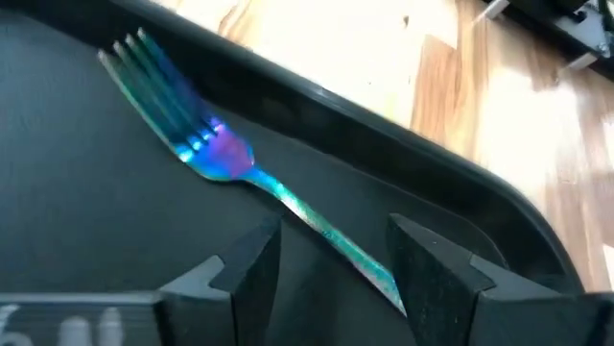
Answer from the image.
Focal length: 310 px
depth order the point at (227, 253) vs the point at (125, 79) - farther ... The point at (125, 79)
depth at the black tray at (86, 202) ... 4.3 inches
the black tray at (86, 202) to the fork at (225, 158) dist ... 2.0 inches
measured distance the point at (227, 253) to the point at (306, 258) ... 2.4 inches
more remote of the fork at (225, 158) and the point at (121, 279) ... The fork at (225, 158)
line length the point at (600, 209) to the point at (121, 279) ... 11.8 inches
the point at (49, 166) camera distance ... 4.3 inches
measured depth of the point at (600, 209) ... 8.8 inches
